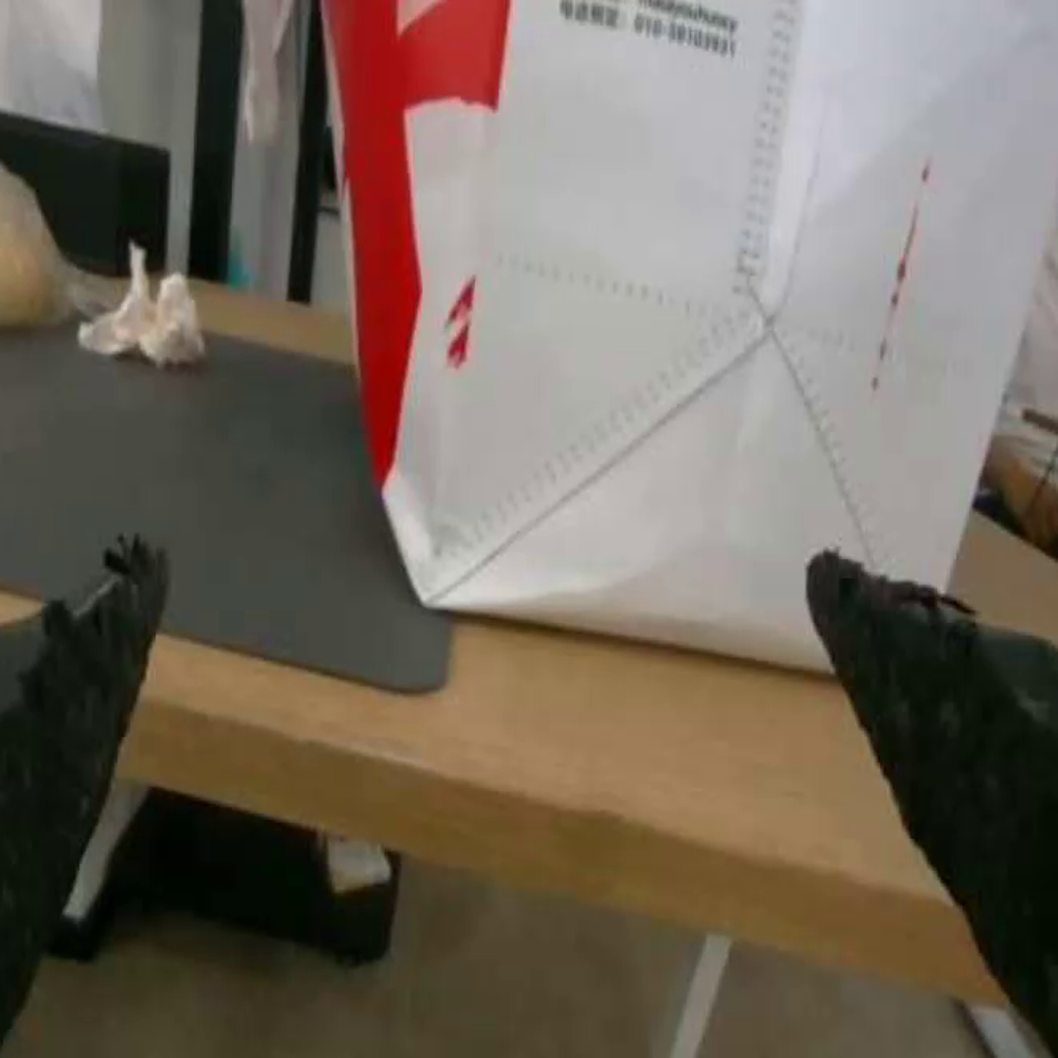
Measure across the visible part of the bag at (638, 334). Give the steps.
Real size: about 24.0 cm
Edges: (356, 334), (1019, 334)
Size in the image = 1019 - 356 = 663 px
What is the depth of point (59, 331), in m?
0.493
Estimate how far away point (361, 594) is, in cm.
28.4
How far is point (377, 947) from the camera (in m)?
1.250
